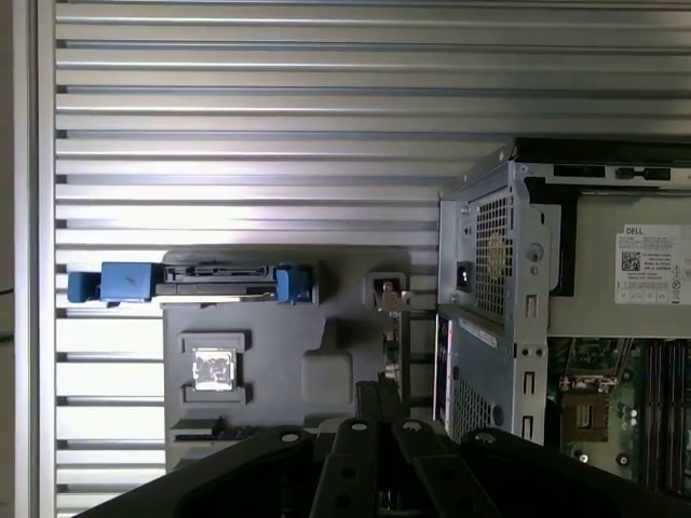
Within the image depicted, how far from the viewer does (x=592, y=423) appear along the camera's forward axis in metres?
0.369

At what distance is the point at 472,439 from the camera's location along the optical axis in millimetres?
106

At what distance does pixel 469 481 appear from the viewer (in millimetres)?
83

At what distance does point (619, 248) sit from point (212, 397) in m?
0.319

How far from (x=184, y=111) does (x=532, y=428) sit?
36.1 cm

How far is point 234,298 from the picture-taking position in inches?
9.02

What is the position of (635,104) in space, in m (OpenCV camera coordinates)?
(0.259, -0.143, 0.378)

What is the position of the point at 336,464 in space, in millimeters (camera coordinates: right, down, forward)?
(-2, 43, 90)

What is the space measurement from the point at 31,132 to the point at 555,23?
476mm

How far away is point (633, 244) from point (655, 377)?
21.3 centimetres

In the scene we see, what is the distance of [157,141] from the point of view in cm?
37.6

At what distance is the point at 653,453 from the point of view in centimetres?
36.8

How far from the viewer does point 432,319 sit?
0.380 m

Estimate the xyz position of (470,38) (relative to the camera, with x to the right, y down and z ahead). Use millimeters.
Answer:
(110, -201, 376)

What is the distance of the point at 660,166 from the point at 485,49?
0.719 feet

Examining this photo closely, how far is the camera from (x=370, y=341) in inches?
14.68

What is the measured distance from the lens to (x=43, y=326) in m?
0.376

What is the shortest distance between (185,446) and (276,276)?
23.7 centimetres
